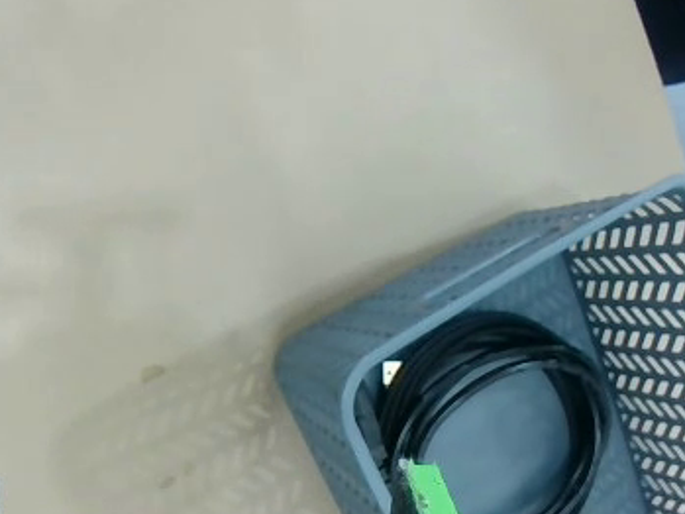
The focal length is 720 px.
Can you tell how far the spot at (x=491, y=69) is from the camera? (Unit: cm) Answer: ~36.9 centimetres
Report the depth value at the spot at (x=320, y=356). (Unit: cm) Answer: ~31.3 centimetres
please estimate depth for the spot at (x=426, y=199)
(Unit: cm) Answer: ~36.8 centimetres
